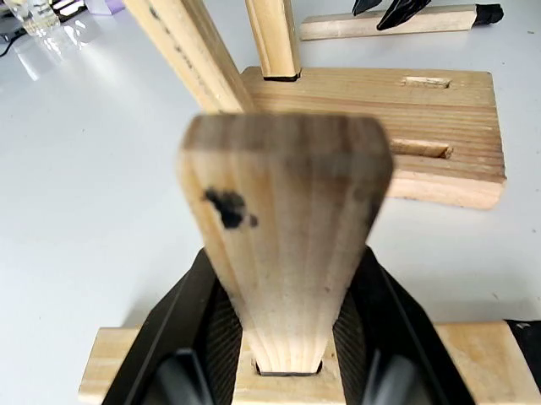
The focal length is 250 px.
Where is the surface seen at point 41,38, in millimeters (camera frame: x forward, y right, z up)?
(562, -530, 406)

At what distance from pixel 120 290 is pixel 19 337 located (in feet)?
0.227

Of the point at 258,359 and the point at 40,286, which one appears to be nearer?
the point at 258,359

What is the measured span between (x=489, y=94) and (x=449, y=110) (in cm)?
3.8

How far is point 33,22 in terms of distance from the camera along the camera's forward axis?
53.9 centimetres

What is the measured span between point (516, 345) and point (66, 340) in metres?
0.242

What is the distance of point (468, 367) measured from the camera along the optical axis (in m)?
0.101

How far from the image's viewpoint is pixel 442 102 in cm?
20.0

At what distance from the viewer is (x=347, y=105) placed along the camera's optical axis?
0.218m

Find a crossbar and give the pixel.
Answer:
[283,244]

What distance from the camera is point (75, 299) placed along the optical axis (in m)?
0.175

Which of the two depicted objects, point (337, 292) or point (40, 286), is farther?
point (40, 286)

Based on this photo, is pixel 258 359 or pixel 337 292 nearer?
pixel 337 292

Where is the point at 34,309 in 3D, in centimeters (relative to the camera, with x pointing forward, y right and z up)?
(17.5, -16.8, -6.3)

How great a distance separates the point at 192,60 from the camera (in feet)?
0.445

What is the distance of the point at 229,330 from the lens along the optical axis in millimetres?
68

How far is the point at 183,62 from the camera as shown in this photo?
0.136m

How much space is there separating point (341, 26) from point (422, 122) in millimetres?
224
